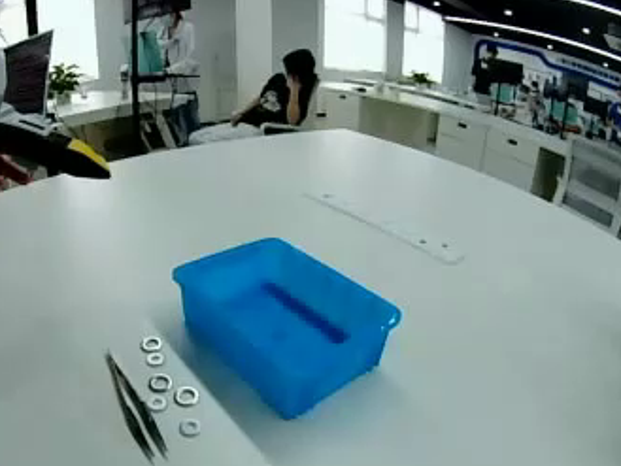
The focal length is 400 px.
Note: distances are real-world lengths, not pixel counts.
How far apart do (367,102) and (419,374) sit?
320.2 cm

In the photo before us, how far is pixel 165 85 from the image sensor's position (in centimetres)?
243.7

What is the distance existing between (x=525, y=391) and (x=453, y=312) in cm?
12.6

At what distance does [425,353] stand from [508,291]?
200 millimetres

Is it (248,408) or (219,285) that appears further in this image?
(219,285)

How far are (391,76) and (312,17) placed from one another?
1.934 meters

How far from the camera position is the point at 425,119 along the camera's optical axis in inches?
133.71

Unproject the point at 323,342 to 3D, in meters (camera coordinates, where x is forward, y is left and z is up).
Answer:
(0.343, -0.013, -0.095)

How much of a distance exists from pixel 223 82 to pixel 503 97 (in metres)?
3.529

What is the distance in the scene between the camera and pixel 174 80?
223.3cm

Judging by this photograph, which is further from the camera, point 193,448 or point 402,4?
point 402,4

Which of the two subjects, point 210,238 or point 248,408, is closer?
point 248,408

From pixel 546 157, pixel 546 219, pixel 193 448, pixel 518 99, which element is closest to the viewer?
pixel 193 448

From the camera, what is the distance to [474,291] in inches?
18.13

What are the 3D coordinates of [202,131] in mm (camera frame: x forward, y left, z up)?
(2558, 690, 701)

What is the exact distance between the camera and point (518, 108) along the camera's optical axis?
4.759 metres

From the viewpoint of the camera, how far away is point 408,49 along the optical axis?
19.419ft

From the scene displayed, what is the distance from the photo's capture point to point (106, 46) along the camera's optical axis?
3.643 meters

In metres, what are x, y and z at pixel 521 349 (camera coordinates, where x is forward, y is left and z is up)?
(0.365, -0.227, -0.108)

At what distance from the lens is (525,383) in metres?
0.318

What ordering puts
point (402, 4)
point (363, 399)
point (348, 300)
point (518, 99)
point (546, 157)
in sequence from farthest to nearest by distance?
point (402, 4) → point (518, 99) → point (546, 157) → point (348, 300) → point (363, 399)

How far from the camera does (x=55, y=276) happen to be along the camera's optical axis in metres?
0.402

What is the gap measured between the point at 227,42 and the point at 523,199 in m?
4.539
